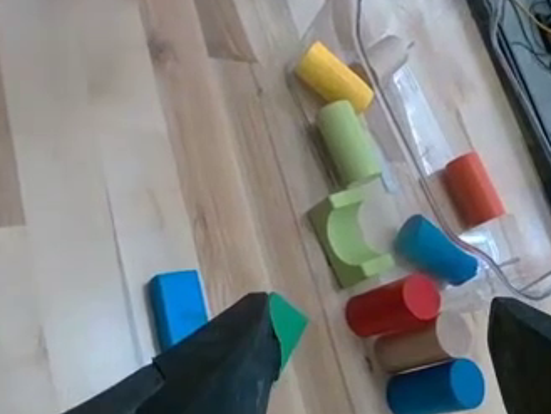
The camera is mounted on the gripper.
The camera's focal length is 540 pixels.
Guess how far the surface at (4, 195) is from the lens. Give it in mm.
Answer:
290 mm
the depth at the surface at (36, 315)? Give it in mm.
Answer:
274 mm
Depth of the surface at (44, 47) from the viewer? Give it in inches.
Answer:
13.1 in
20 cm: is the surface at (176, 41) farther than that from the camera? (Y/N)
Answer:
Y
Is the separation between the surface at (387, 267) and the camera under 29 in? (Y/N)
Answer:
Y
